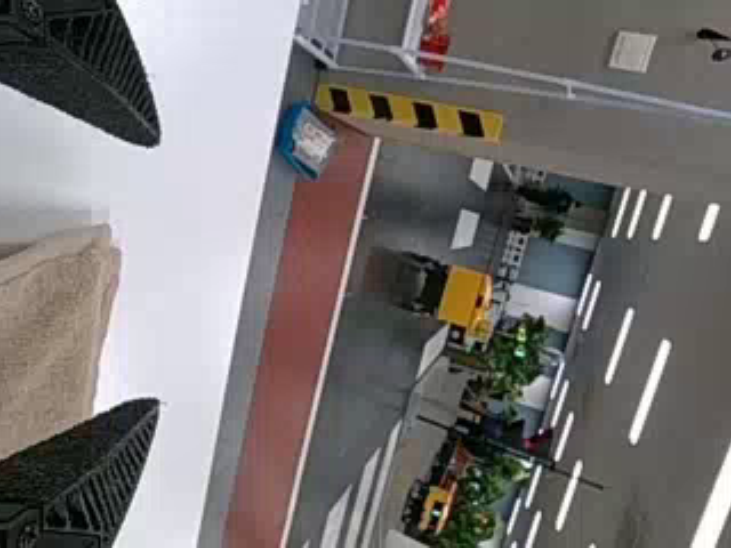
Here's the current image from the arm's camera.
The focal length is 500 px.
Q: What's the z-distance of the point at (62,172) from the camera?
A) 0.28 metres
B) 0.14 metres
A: A
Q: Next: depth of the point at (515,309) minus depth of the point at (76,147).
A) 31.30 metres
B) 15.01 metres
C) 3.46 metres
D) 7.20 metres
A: B
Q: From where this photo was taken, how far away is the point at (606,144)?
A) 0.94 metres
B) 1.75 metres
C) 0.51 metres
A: B
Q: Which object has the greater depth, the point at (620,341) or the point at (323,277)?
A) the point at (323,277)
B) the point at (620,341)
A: B
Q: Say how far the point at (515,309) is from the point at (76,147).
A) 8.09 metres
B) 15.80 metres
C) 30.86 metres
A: B
